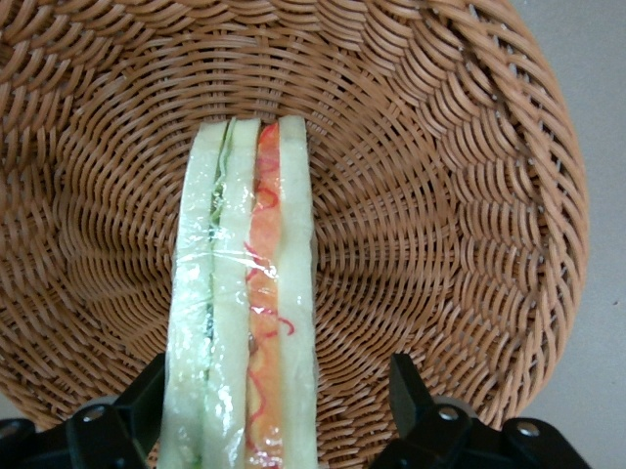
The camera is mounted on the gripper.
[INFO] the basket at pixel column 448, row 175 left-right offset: Right by 8 centimeters
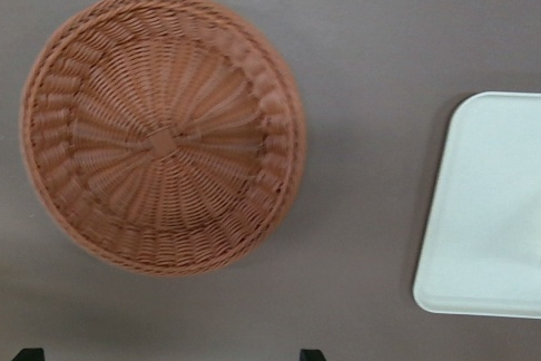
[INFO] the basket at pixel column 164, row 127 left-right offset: Left by 3 centimeters
